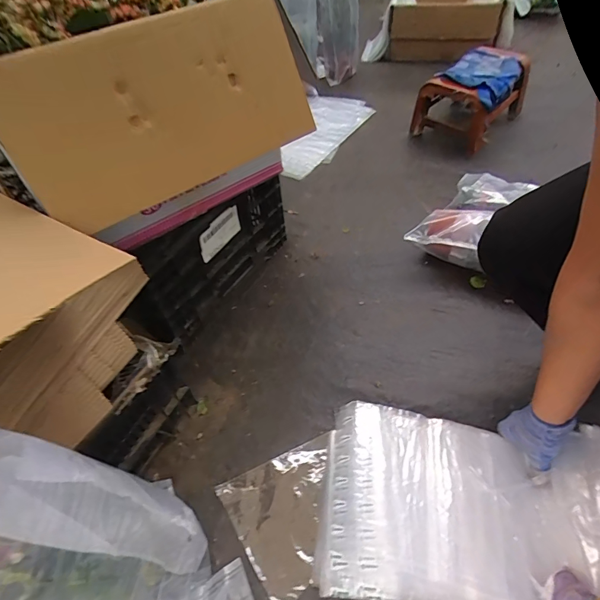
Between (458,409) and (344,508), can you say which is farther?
(458,409)

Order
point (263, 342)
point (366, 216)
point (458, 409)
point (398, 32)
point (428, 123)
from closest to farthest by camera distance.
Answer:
1. point (458, 409)
2. point (263, 342)
3. point (366, 216)
4. point (428, 123)
5. point (398, 32)

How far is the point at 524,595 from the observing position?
1.552 ft

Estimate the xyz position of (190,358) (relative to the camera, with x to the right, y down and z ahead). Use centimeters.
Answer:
(-21.7, 11.6, 76.7)

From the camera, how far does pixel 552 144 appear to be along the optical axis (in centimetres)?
111.9

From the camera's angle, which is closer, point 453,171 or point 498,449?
point 498,449

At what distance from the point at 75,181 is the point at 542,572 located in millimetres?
827

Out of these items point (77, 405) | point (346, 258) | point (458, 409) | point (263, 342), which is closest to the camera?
point (77, 405)

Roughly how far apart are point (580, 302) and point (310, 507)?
1.498ft

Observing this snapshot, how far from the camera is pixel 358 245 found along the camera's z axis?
0.935 metres

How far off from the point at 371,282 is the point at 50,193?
61.5 centimetres

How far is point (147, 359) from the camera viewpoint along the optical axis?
1.844 feet

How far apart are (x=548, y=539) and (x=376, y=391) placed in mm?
305

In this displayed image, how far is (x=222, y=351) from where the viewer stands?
78.3 centimetres

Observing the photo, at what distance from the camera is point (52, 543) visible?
0.327 m

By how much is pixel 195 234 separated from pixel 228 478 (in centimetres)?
41.8

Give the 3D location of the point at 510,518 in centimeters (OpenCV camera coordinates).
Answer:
(28.3, 29.3, 52.2)

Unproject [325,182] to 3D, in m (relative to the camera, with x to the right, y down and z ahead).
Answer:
(0.072, -0.327, 1.084)

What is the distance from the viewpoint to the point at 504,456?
58.2cm

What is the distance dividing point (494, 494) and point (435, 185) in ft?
2.495

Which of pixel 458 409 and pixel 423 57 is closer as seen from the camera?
pixel 458 409

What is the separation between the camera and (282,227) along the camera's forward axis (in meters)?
0.942

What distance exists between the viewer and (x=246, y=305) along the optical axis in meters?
0.856
